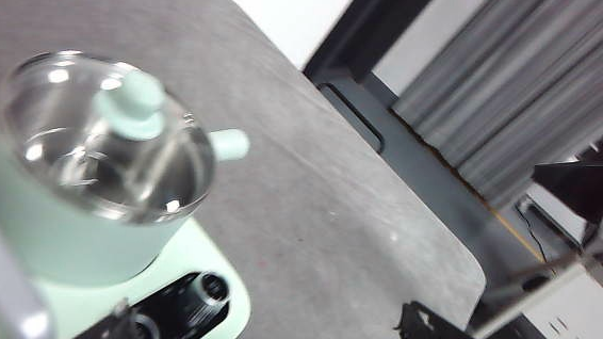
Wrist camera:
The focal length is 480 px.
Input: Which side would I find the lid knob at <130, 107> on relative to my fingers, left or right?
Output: I'd say left.
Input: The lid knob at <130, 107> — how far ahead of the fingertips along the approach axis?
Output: 0.224 m along the approach axis.
